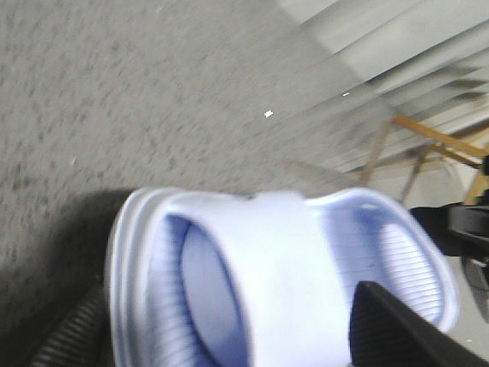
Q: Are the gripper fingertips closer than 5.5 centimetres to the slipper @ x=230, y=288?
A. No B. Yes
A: B.
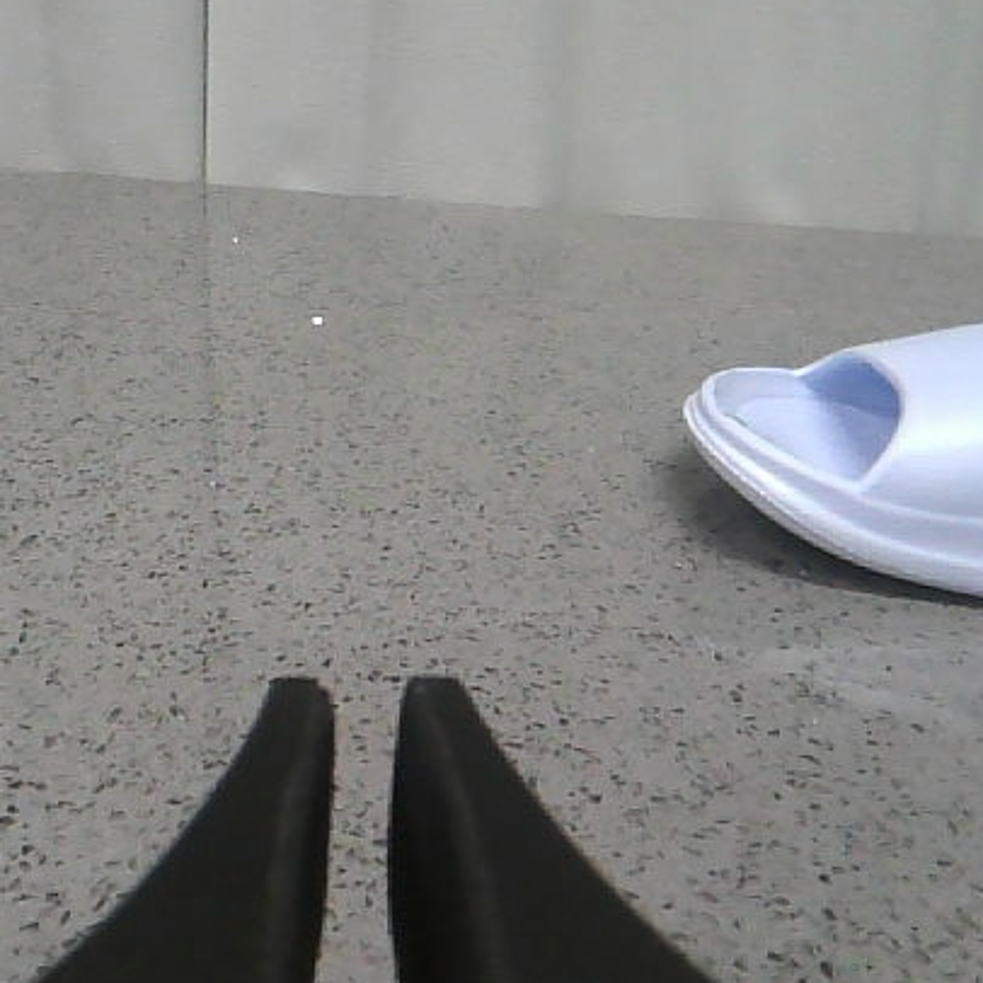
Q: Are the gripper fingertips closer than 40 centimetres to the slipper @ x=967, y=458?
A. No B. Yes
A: B.
